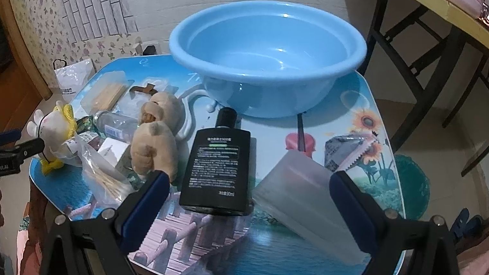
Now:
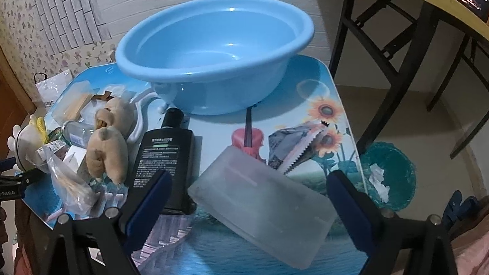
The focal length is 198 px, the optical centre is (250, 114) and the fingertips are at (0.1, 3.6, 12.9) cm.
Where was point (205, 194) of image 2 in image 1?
[271, 195]
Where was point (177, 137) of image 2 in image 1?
[236, 137]
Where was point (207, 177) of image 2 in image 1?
[272, 180]
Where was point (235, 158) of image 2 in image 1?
[298, 161]
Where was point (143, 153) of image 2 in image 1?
[197, 151]
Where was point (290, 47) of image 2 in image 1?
[345, 66]
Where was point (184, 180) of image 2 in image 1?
[246, 181]
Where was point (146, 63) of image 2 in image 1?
[202, 57]
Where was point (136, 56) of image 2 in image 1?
[189, 49]
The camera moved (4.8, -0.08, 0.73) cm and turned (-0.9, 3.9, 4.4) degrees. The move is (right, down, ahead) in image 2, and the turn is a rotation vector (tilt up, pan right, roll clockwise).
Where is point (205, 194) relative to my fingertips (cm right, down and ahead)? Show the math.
Match in image 1: (271, 195)
Lens distortion: too large to triangulate
Depth by eye ≈ 14.8 cm
Right of the camera ≈ -3.6 cm
Down from the camera ≈ 6.4 cm
From the fingertips = (right, down, depth) − fingertips = (-3.6, 6.4, 14.8) − (0.1, 3.6, 12.9) = (-3.7, 2.8, 1.9) cm
Between the fingers? no
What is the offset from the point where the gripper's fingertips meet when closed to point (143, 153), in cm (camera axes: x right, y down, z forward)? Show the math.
Match in image 1: (197, 151)
Lens distortion: too large to triangulate
Depth by eye ≈ 17.9 cm
Right of the camera ≈ -11.0 cm
Down from the camera ≈ 3.9 cm
From the fingertips = (right, down, depth) − fingertips = (-11.0, 3.9, 17.9) − (0.1, 3.6, 12.9) = (-11.1, 0.3, 5.0) cm
Between the fingers? no
